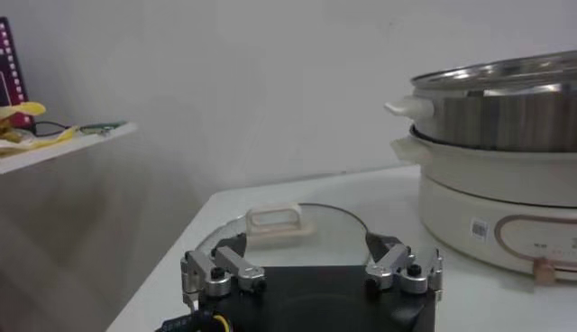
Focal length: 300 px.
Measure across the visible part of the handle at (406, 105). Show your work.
Physical size ≈ 5.6 cm
Endpoints: (392, 102), (432, 112)
Size in the image = √((432 - 392)² + (112 - 102)²) = 41 px
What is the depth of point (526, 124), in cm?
27.6
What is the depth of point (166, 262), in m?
0.482
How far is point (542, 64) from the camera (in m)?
0.458
